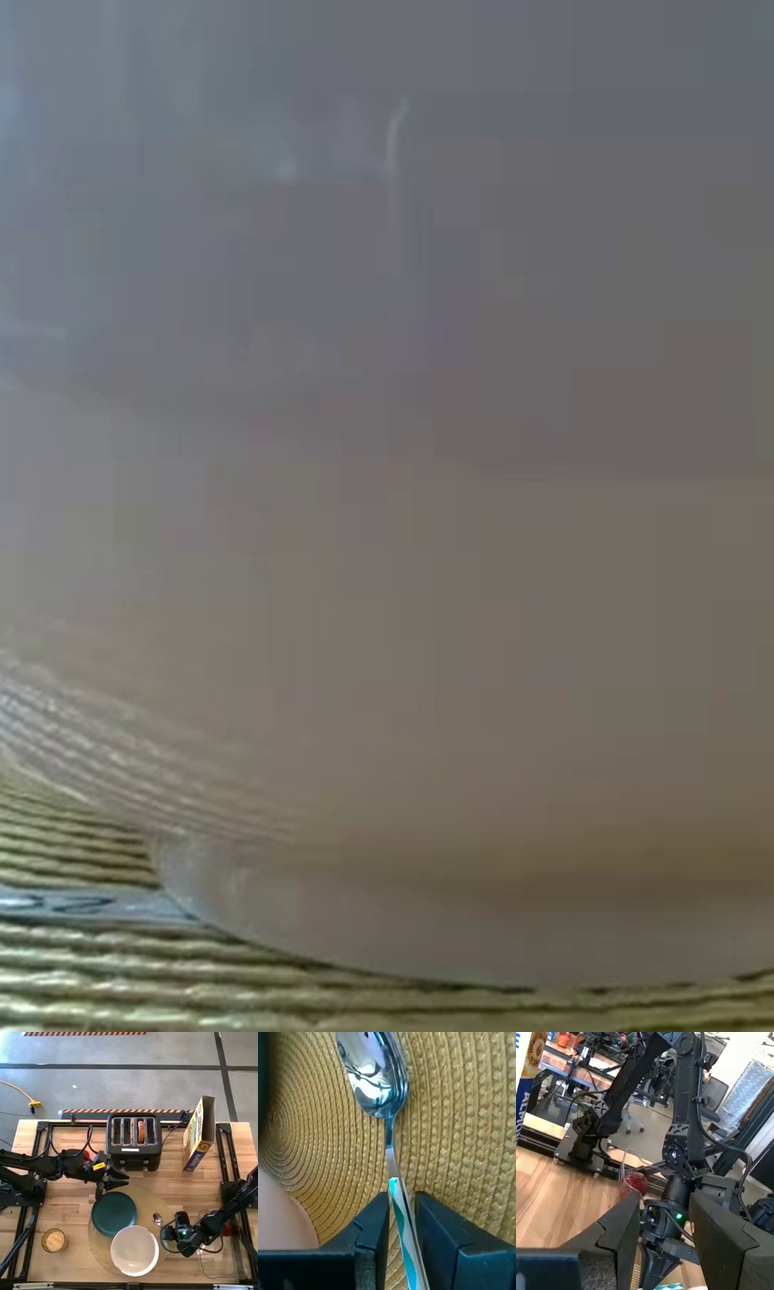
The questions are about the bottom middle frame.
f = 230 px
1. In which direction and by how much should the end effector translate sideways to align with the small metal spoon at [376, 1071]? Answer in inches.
Left: 0.5in.
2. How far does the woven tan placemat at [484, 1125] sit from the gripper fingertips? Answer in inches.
1.9in.
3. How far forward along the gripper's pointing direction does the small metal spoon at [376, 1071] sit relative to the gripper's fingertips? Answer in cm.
1.7cm.
